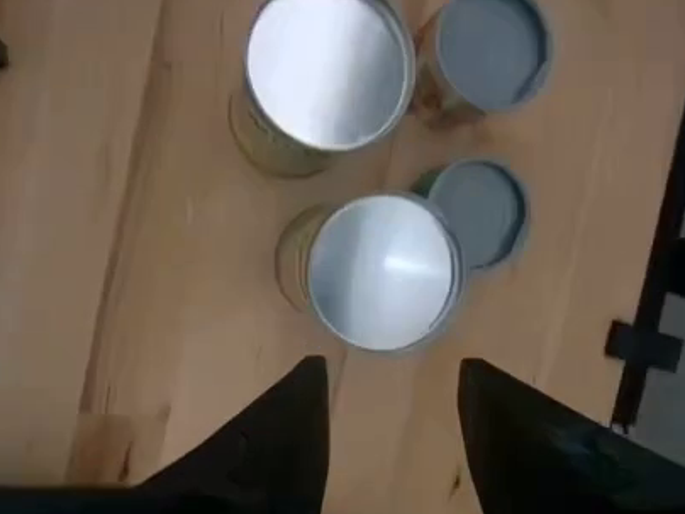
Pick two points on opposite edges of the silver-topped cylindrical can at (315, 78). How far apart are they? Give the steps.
Actual size ≈ 6.7 cm
Edge pixels: (246, 57), (408, 106)
Apparent size = √((408 - 246)² + (106 - 57)²) = 169 px
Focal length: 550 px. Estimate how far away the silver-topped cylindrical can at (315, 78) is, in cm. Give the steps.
Depth = focal length × actual size / apparent size = 550 × 6.7 / 169 = 21.8 cm
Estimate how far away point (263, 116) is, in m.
0.21
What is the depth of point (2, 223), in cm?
27.6
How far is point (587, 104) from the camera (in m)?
0.35
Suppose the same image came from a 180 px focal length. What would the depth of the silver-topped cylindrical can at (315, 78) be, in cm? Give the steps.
Depth = focal length × actual size / apparent size = 180 × 6.7 / 169 = 7.1 cm
